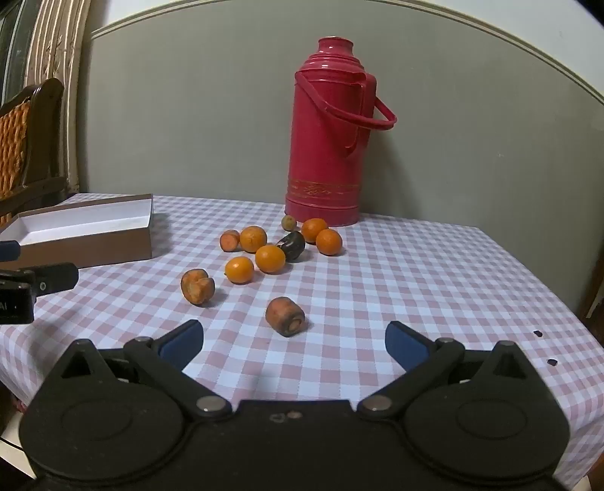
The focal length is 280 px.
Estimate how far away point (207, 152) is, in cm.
64.1
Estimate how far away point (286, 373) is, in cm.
20.0
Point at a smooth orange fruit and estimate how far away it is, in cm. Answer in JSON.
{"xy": [269, 256], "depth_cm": 33.0}
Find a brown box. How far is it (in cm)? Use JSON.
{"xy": [114, 237], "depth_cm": 31.3}
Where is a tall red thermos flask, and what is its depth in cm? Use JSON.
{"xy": [334, 94], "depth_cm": 41.9}
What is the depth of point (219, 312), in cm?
26.3
